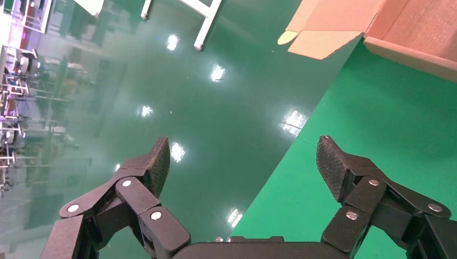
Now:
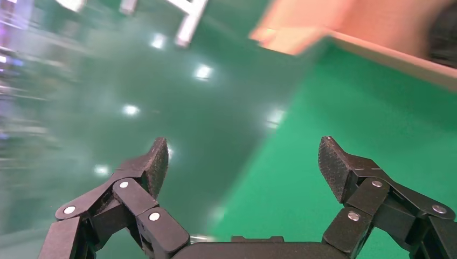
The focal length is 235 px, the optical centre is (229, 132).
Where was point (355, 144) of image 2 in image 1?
[433, 157]
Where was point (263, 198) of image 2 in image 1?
[326, 209]
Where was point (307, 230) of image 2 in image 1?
[377, 243]
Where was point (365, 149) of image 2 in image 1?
[445, 162]
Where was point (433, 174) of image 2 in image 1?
out of view
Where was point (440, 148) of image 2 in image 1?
out of view
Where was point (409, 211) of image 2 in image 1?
on the gripper
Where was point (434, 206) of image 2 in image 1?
on the gripper
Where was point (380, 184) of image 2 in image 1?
on the gripper
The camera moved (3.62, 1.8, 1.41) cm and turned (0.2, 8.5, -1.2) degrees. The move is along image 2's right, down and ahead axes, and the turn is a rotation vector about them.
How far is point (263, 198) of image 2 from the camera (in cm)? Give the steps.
Match in image 1: (326, 209)
Lens distortion: small
With the camera's turn undone = (326, 209) rotated by (-0.2, -8.5, 1.2) degrees = (286, 208)
Disparity in x = 286 - 263 = 23 px
Pixels from centre = 286 - 229 = 57 px
Depth = (focal length * move right - pixels from centre * move ahead) / disparity = (235 * 3.62 - 57 * 1.41) / 23 = (850.7 - 80.37) / 23 = 770.33 / 23 = 33.5 cm
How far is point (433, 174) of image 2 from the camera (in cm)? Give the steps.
Match in image 1: out of view, so can't triangulate
Depth ≈ 22.7 cm
